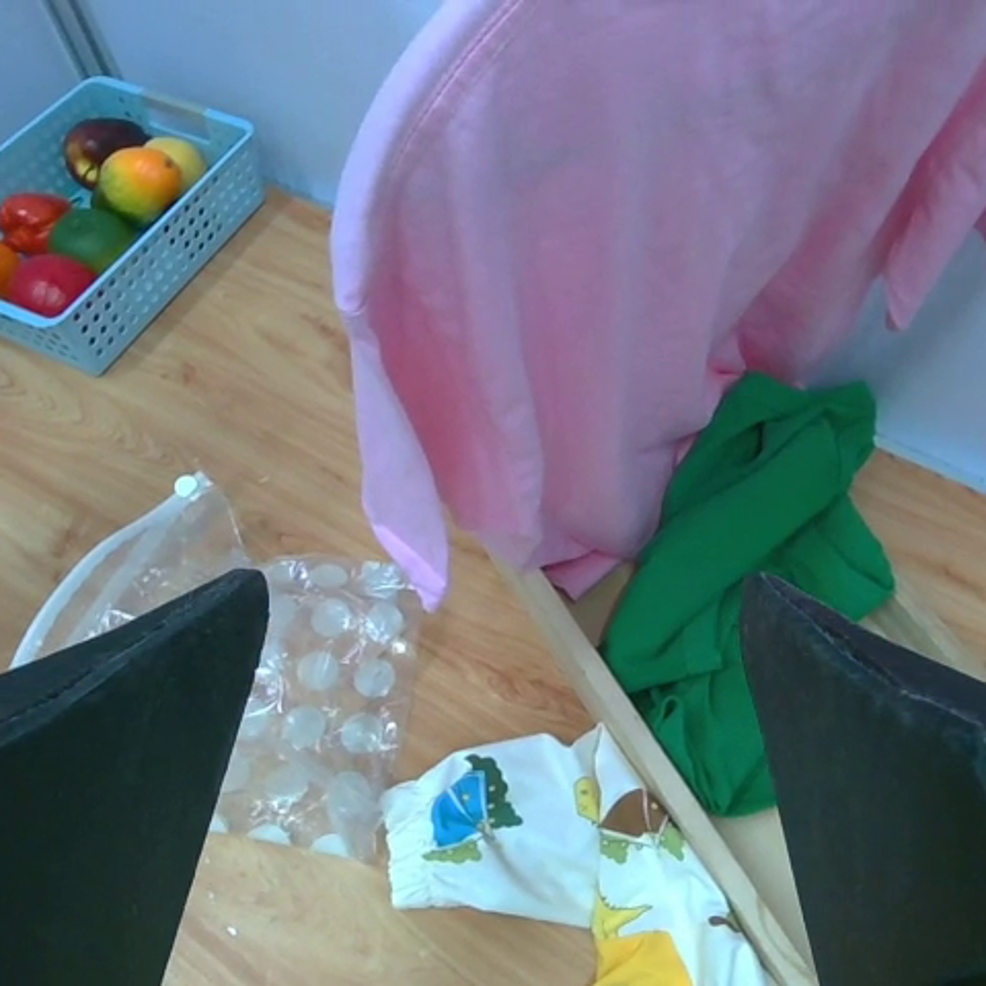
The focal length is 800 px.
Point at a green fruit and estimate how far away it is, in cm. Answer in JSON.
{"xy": [95, 237], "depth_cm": 74.2}
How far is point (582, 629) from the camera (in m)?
0.552
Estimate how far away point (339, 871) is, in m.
0.520
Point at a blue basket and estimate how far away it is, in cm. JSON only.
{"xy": [91, 333], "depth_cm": 69.5}
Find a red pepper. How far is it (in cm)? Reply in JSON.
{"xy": [27, 214], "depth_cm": 76.2}
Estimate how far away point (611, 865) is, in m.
0.498
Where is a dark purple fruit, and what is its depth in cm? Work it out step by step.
Location: (95, 138)
Endpoints: (70, 169), (127, 119)
Size in the image = √((127 − 70)² + (169 − 119)²) = 76 px
Actual size ≈ 7.8 cm
Distance = focal length × actual size / size in the image = 800 × 7.8 / 76 = 82.1 cm
